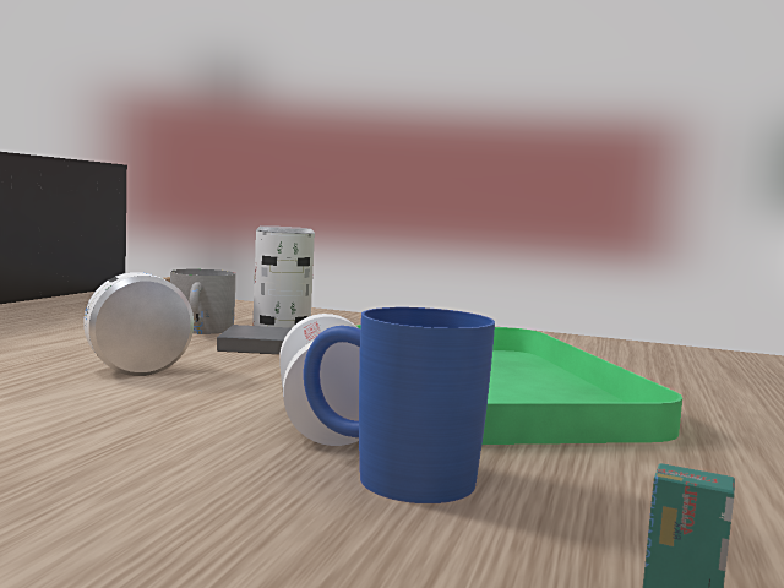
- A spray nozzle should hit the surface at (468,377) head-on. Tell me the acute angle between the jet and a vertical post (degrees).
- 89 deg
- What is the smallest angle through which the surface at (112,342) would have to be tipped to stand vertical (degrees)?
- 0 deg
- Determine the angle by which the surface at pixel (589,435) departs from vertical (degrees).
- 0 deg
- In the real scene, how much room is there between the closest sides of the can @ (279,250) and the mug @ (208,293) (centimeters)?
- 2.2 centimeters
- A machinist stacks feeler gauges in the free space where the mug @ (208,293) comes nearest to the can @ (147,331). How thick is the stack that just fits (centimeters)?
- 11.8 centimeters
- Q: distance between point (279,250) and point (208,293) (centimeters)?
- 9.3 centimeters
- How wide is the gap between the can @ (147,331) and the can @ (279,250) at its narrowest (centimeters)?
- 16.9 centimeters
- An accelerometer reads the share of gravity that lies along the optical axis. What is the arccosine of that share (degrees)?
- 83 deg
